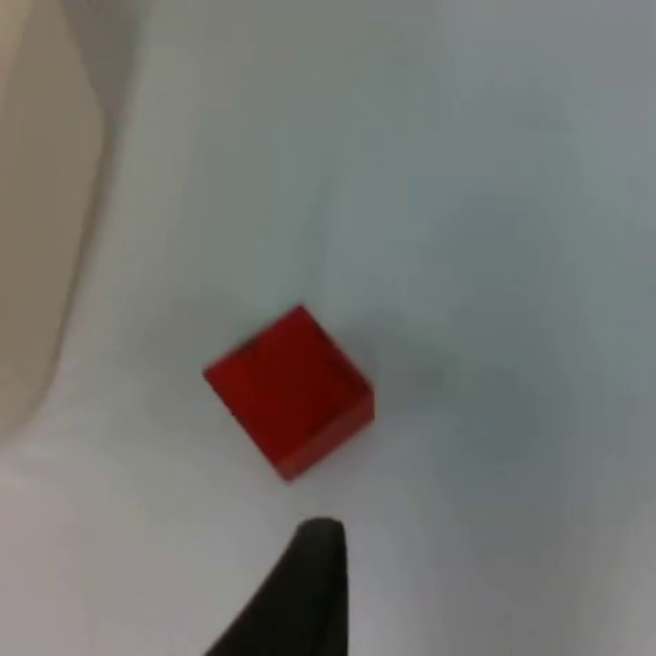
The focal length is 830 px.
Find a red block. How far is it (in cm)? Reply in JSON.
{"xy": [290, 392], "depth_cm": 32.3}
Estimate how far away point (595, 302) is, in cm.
39.3
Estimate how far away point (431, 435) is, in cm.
36.6
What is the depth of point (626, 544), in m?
0.35
